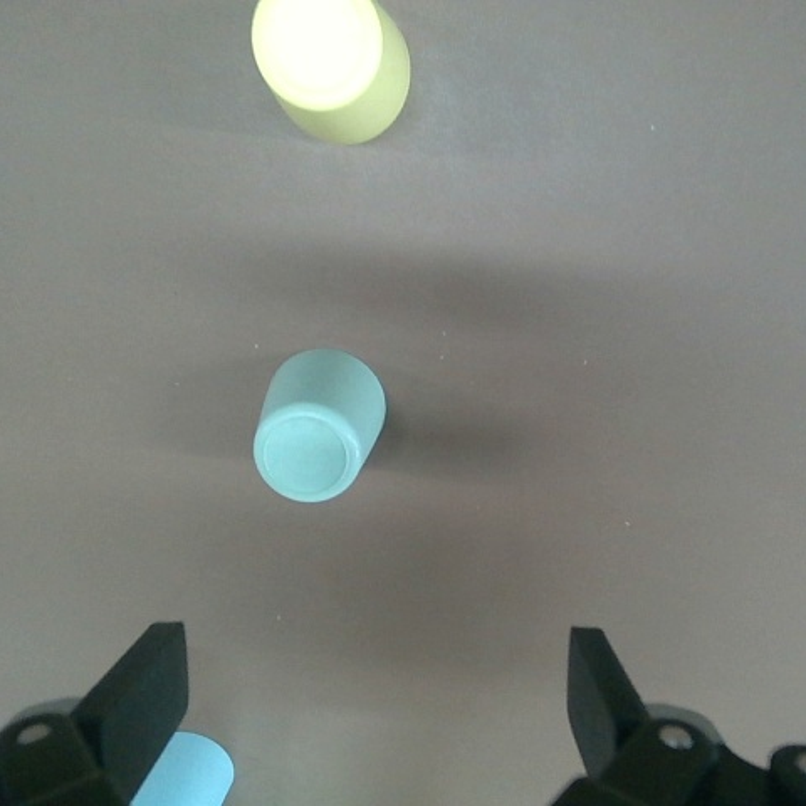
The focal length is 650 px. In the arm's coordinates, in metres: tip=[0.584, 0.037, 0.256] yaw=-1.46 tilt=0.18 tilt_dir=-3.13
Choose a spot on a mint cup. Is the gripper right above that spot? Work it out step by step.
Mint cup: at (319, 425)
Where the gripper would land: (412, 381)
Error right in the picture: about -0.045 m
Error up in the picture: about 0.000 m
Picture right, in the arm's axes = (cos(yaw), sin(yaw)) = (cos(-1.46), sin(-1.46)) = (0.111, -0.994)
Picture up, in the arm's axes = (-sin(yaw), cos(yaw)) = (0.994, 0.111)
Move = error right * picture right + error up * picture up = -0.045 * (0.111, -0.994) + 0.000 * (0.994, 0.111) = (-0.005, 0.045) m
Goal = tip + move = (0.584, 0.037) + (-0.005, 0.045) = (0.579, 0.082) m
Length of the move = sqrt((-0.005)^2 + 0.045^2) = 0.045 m
Lined up (within 0.02 m)? 0.045 >= 0.02, so no
